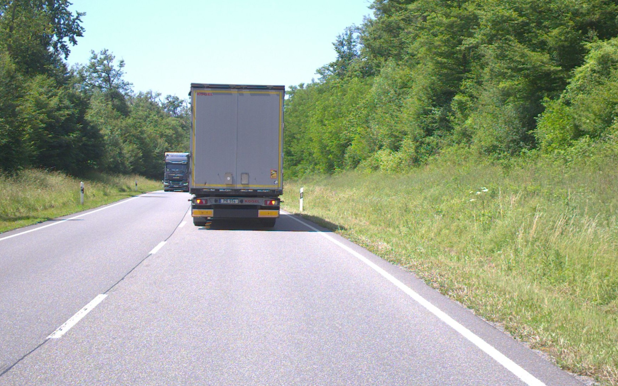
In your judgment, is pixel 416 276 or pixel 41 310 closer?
pixel 41 310

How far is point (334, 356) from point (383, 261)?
461 inches

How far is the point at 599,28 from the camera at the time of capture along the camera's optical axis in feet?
141

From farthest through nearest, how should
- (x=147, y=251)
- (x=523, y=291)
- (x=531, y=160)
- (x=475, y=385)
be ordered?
(x=531, y=160) → (x=147, y=251) → (x=523, y=291) → (x=475, y=385)

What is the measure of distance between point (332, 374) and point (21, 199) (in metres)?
37.3

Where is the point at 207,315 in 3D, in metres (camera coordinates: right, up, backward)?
(-1.10, -1.32, -13.13)

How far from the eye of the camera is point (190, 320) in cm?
1272

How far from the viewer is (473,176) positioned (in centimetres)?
4611

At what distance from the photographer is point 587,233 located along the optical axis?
66.6ft

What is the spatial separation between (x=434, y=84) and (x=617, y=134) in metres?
33.1

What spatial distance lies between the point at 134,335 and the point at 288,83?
69.8 ft

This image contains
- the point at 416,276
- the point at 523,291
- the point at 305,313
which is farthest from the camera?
the point at 416,276

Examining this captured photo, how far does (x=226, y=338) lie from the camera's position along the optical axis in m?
11.3

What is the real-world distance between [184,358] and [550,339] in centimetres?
346

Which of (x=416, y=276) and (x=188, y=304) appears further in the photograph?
(x=416, y=276)

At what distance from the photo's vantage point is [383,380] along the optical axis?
30.1 feet

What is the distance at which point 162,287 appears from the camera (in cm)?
1647

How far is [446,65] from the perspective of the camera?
230 ft

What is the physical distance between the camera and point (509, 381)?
360 inches

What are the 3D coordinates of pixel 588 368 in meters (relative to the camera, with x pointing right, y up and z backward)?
(2.21, -1.38, -9.65)

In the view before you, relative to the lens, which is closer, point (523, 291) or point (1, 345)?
point (1, 345)

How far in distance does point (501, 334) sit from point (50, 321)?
4.59m

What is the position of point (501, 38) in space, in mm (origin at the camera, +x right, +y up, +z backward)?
(7180, 5740, -45453)
